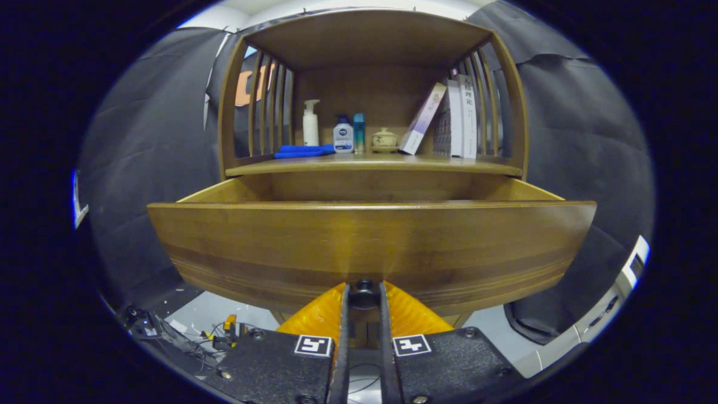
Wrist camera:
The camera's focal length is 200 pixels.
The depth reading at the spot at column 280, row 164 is 30.8 centimeters.
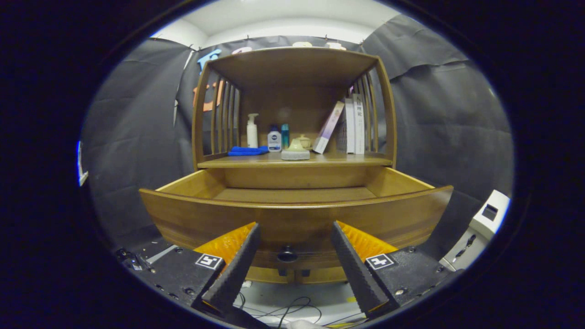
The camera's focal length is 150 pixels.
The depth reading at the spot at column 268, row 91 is 61.8 centimeters.
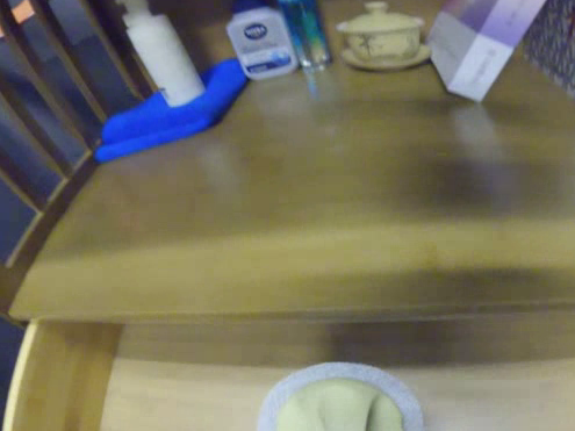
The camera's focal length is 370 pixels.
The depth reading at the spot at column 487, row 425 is 17.3 centimeters.
